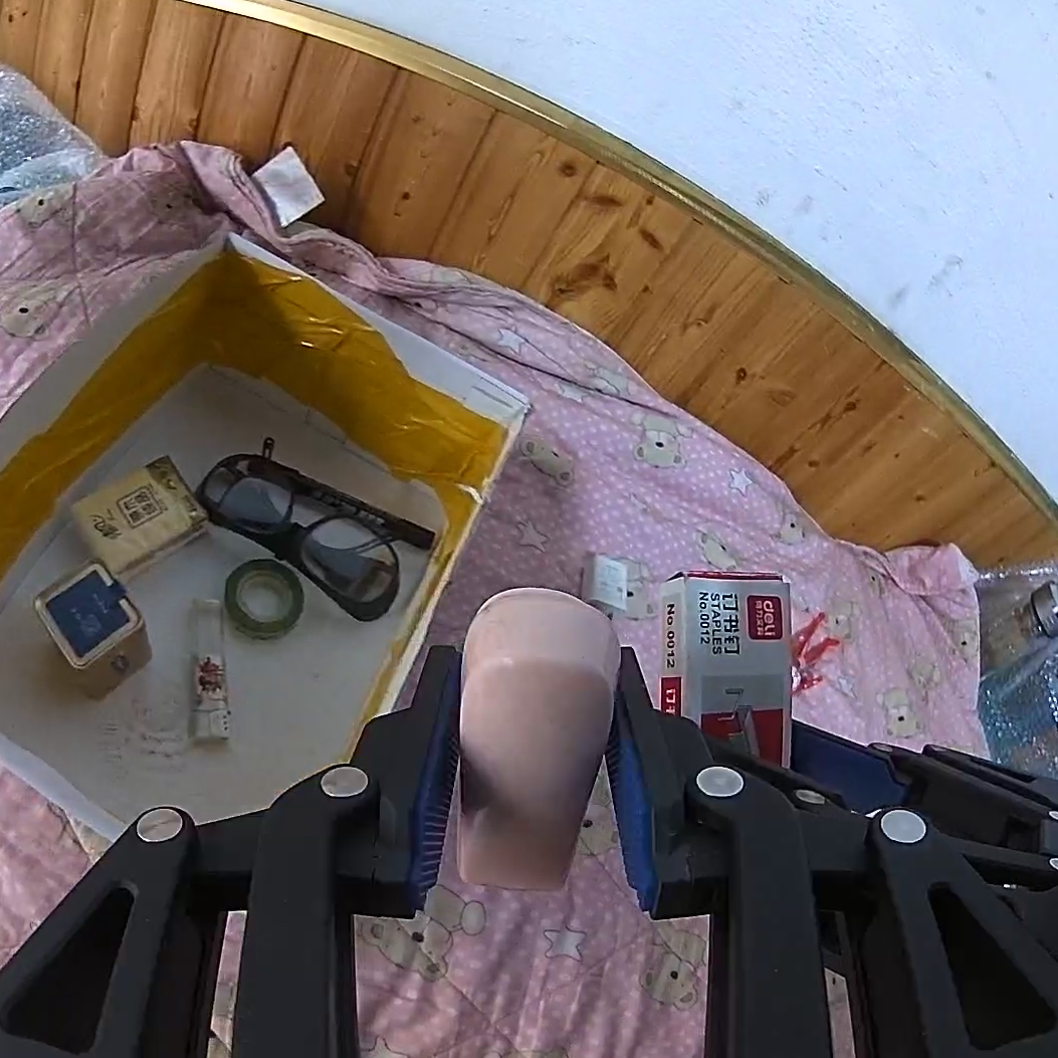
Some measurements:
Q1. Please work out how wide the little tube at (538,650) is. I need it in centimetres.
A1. 2.3 centimetres

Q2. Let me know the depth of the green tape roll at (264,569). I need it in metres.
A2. 0.350 metres

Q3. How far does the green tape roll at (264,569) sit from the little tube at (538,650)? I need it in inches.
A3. 12.1 inches

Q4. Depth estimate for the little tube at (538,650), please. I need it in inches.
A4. 3.5 inches

